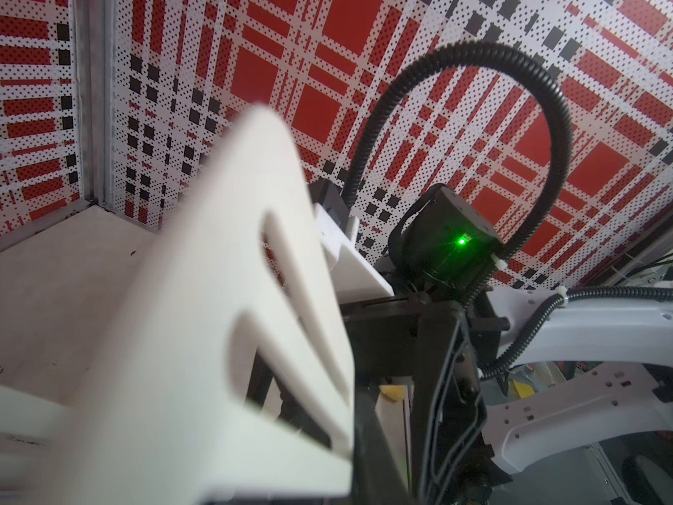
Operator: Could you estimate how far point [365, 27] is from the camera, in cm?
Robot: ~42.1 centimeters
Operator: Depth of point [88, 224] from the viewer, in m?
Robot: ~0.530 meters
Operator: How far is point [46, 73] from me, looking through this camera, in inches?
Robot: ~17.1 inches
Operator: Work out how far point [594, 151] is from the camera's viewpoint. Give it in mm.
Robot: ~465 millimeters
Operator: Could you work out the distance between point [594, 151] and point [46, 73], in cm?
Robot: ~87.9 centimeters
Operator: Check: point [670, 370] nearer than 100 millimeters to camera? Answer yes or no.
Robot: no
